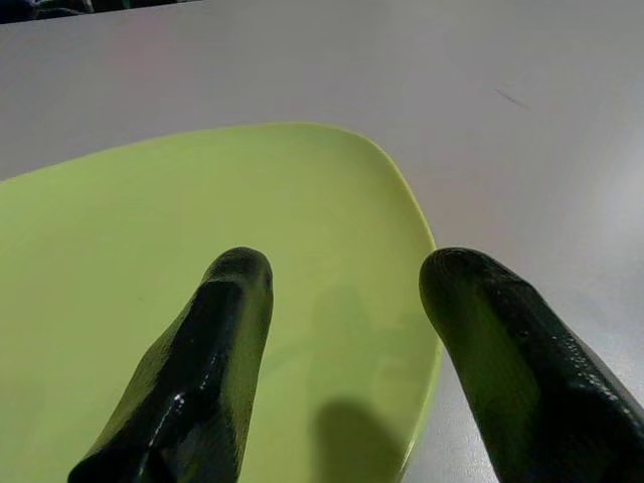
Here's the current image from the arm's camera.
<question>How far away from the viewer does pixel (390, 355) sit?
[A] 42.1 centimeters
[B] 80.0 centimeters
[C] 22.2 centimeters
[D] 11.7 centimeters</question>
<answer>D</answer>
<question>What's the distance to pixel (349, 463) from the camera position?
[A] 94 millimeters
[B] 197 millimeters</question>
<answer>A</answer>
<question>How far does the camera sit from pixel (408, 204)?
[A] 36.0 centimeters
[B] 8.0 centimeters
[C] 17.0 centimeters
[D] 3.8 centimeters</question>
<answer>C</answer>
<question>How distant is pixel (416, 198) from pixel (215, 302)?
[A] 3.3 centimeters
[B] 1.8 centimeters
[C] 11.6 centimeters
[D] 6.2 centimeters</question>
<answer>C</answer>
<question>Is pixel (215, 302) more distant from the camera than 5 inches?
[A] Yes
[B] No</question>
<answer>B</answer>
